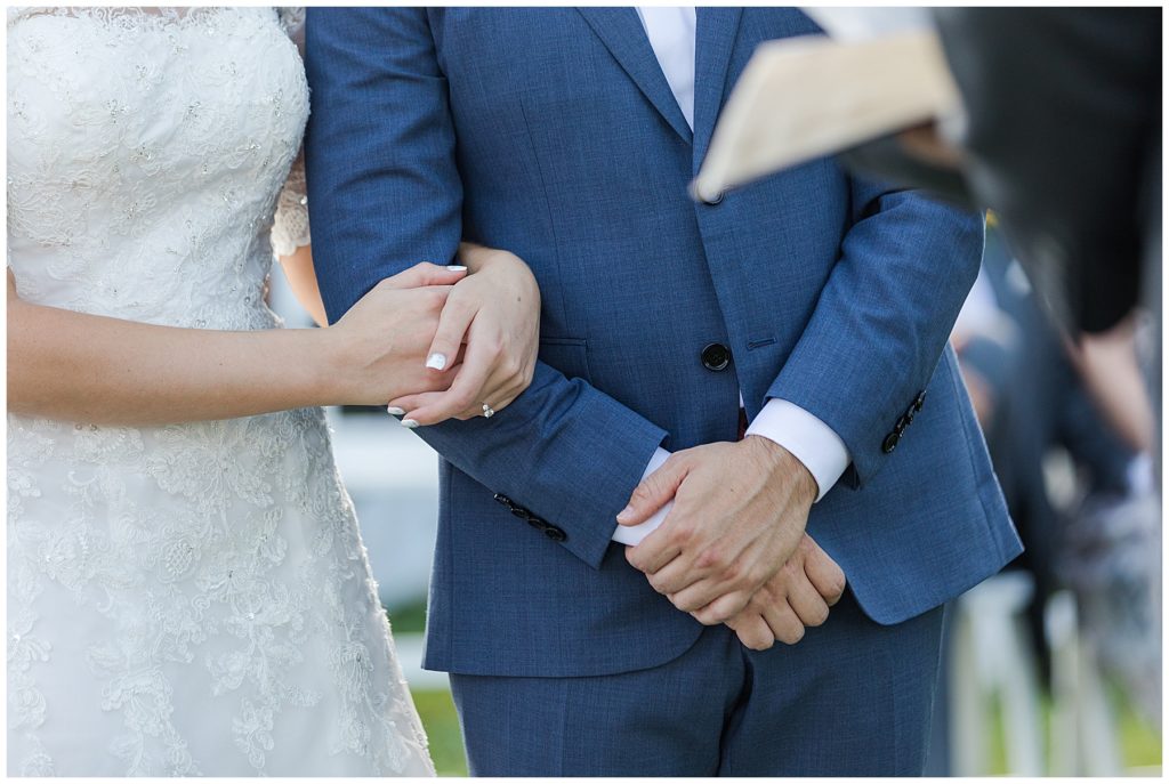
**Question:** I want to know how far the suit sleeve at column 422, row 223 is from the suit trousers at column 724, row 706. (in m) Digits only.
**Answer:** 0.44

**Question:** Quick one: depth of the suit trousers at column 724, row 706? (in m) Digits only.
**Answer:** 1.57

**Question:** What depth would a depth sensor at the camera report for the white dress shirt cuff at column 804, row 441? (in m) Digits only.
**Answer:** 1.51

**Question:** How far does the camera sit from the suit sleeve at column 422, row 223? (in m) Digits only.
**Answer:** 1.54

